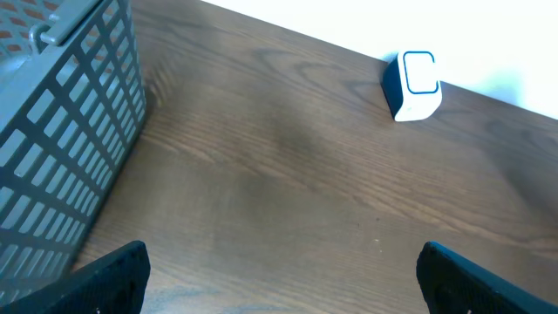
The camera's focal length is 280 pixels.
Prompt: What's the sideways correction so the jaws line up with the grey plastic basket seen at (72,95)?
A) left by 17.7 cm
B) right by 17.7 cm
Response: A

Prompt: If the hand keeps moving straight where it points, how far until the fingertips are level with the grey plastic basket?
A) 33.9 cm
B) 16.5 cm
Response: B

